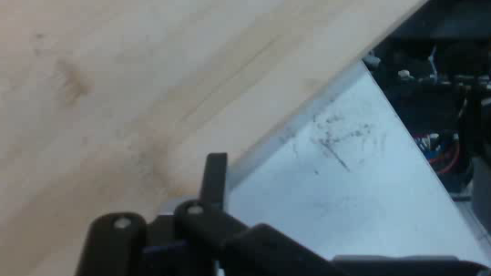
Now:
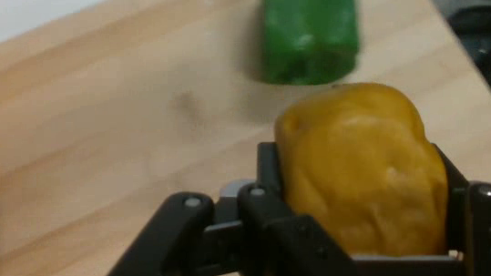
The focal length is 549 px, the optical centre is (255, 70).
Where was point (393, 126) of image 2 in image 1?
out of view
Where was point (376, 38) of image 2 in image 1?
out of view
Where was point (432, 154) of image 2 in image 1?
out of view
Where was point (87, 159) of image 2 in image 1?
out of view
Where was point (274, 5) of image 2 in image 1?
out of view
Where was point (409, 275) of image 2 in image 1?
on the gripper
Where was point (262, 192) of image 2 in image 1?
on the gripper
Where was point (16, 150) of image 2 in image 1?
out of view
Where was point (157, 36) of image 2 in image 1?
out of view
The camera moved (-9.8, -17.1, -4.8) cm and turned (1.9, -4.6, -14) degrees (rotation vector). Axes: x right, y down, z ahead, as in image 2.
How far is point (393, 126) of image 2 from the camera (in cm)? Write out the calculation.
Same point in image 1: out of view, so can't triangulate
Depth by eye ≈ 15.5 cm
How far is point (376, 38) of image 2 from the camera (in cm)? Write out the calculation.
Same point in image 1: out of view, so can't triangulate
Depth by eye ≈ 40.4 cm
